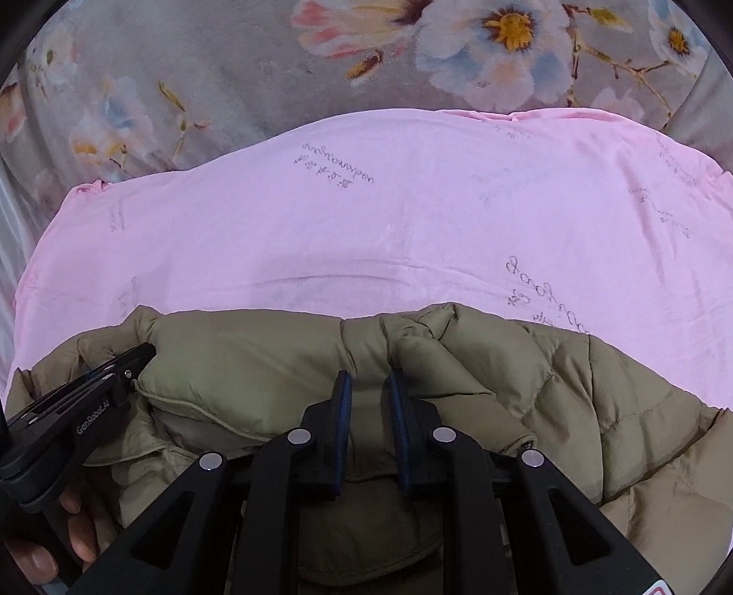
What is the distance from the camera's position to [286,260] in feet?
0.622

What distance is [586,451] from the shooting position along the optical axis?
0.069 metres

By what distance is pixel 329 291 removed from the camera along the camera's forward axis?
16.6 cm

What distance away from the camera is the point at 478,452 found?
6.4cm

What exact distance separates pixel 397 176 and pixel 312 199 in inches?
2.79

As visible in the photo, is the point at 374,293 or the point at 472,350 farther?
the point at 374,293

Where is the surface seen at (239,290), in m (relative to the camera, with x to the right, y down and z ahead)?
(-0.086, -0.005, 0.184)

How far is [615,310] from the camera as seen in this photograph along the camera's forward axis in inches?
4.69

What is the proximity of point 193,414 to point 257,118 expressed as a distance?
0.396 m

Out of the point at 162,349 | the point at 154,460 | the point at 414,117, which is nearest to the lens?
the point at 154,460

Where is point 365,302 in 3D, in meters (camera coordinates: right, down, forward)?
(0.000, 0.003, 0.156)

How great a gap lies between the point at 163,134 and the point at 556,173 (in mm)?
544

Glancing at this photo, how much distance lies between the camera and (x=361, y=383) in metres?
0.114

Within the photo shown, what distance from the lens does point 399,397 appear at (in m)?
0.094

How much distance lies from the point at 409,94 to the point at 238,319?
0.354 metres

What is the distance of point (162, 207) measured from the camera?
0.309 m

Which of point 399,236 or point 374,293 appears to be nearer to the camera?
point 374,293

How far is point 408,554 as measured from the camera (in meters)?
0.066

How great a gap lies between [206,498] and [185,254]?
238 millimetres

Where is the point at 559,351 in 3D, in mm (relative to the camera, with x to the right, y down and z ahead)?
(80, 21, 99)

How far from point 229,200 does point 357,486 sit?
277 millimetres

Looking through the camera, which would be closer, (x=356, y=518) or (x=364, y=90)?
(x=356, y=518)

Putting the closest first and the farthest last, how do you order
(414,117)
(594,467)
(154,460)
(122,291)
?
1. (594,467)
2. (154,460)
3. (122,291)
4. (414,117)
